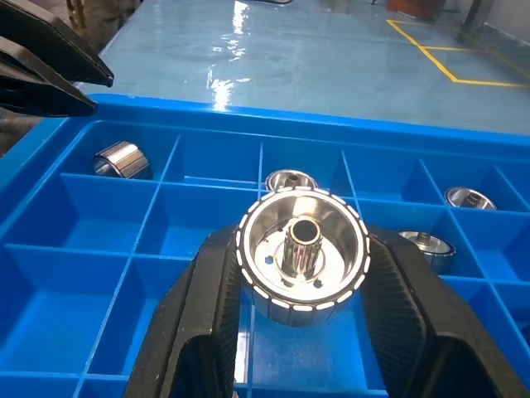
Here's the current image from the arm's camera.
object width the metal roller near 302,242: 3.3 cm
